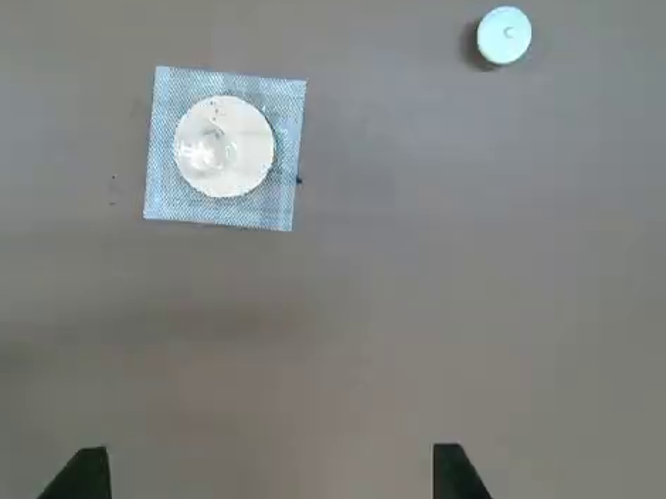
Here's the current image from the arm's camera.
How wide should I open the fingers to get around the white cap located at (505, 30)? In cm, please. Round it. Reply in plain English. The white cap located at (505, 30) is approximately 5 cm in width.
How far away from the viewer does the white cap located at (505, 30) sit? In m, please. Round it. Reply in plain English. The white cap located at (505, 30) is at a depth of 0.52 m.
